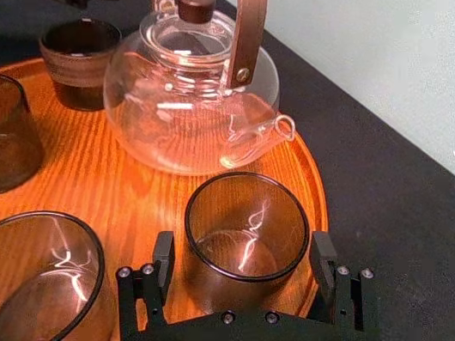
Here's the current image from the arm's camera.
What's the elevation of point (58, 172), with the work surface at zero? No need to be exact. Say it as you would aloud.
zero centimetres
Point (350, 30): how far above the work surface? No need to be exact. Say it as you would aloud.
six centimetres
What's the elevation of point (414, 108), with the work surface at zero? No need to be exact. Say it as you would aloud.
three centimetres
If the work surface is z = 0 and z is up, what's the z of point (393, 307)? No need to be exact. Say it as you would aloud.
zero centimetres
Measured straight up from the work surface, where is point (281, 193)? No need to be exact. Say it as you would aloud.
six centimetres
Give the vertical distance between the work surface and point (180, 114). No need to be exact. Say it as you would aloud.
six centimetres
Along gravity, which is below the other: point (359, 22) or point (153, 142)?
point (153, 142)
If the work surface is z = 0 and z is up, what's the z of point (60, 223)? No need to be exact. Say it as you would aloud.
six centimetres
